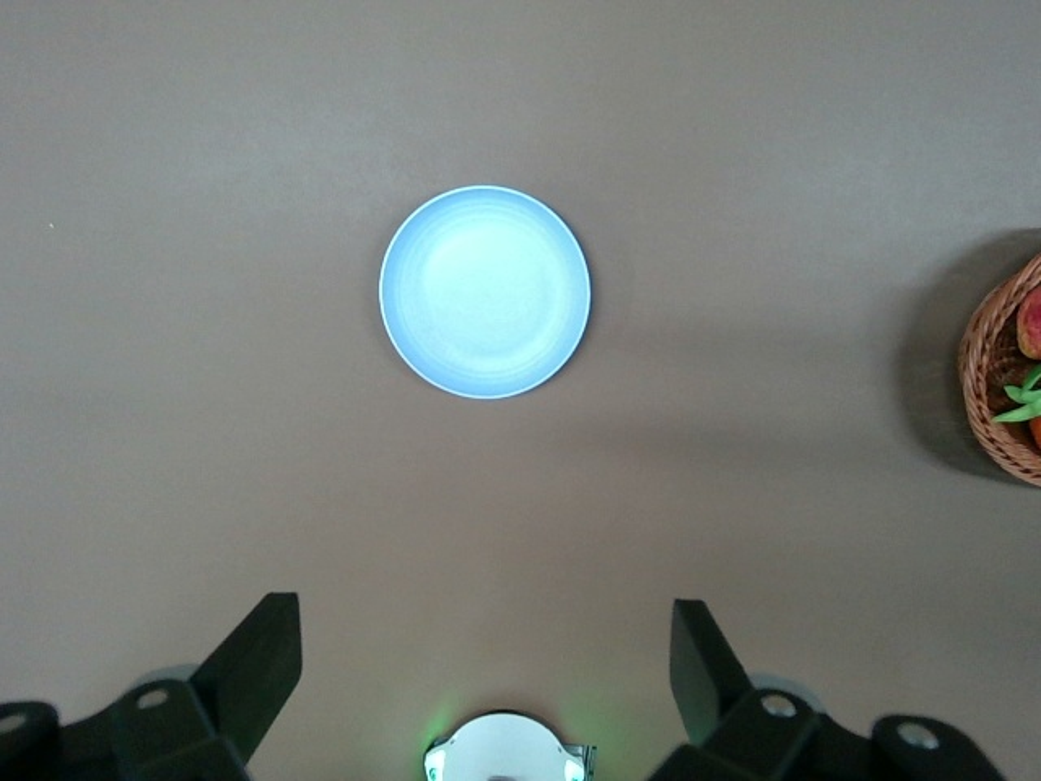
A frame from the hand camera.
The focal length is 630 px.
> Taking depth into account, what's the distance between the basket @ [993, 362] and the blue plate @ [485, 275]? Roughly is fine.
About 19 inches
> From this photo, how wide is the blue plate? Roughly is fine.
About 8 inches
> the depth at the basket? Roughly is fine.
About 23 inches
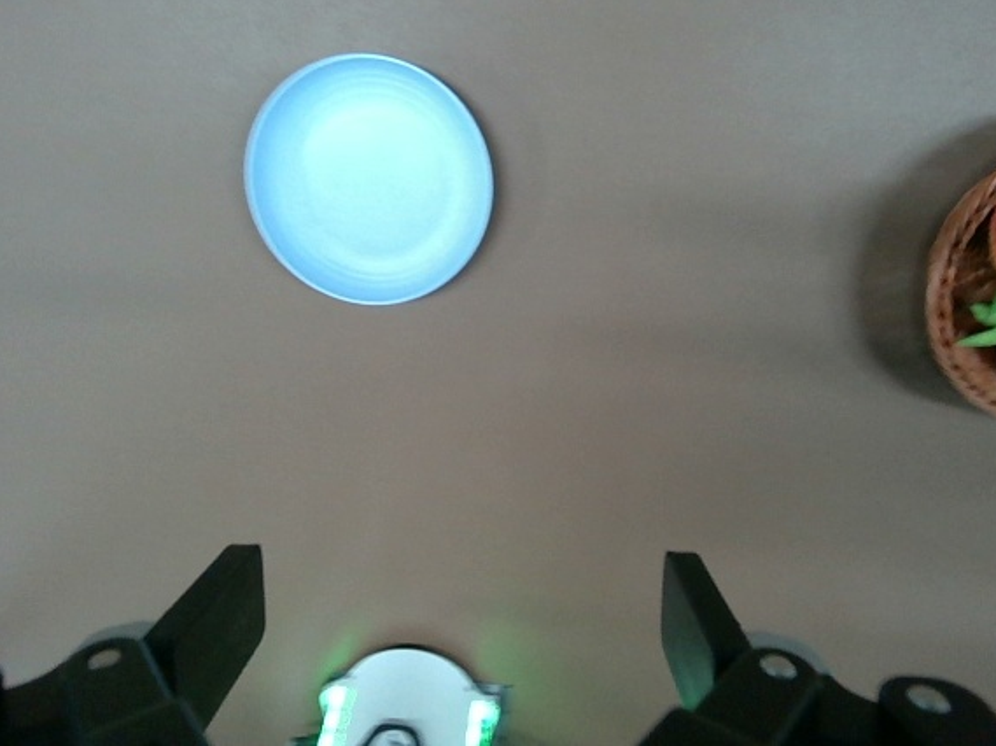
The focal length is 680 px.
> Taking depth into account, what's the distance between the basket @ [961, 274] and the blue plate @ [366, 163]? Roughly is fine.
About 19 inches
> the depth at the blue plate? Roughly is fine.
About 22 inches
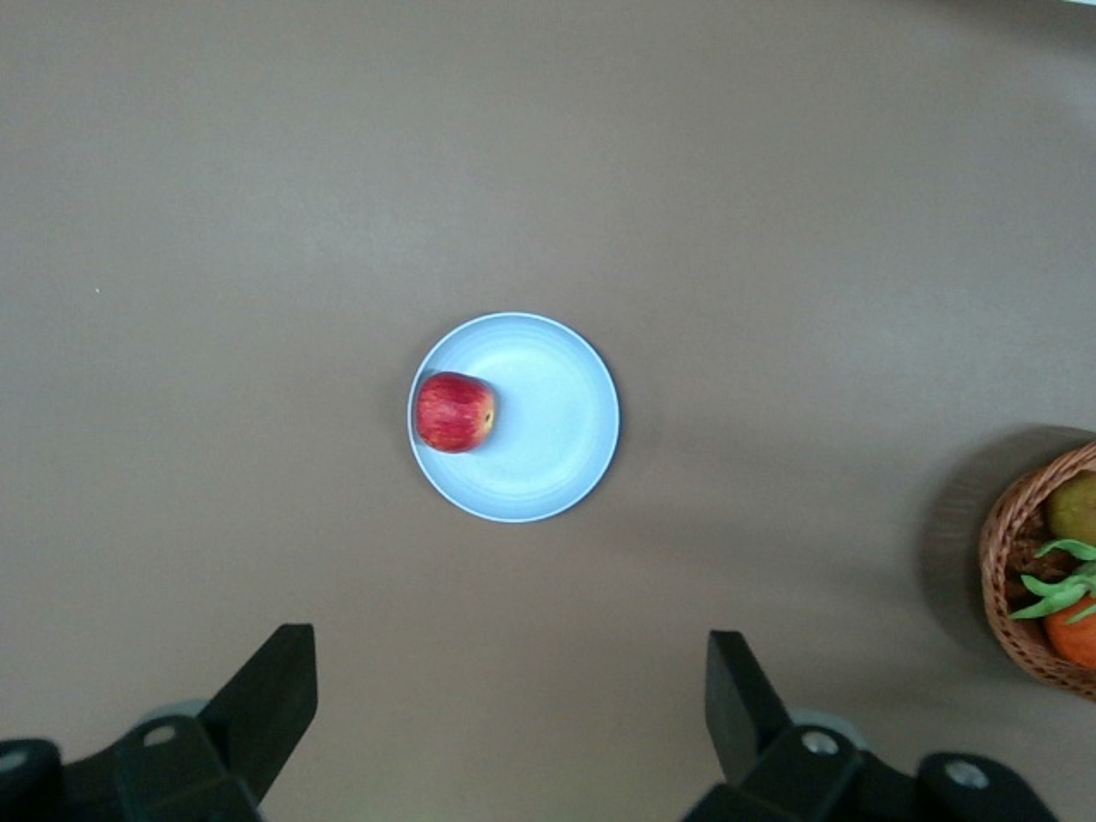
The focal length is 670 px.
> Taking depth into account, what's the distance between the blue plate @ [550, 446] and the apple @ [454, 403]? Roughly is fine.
About 5 inches
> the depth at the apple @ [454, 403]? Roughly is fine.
About 23 inches
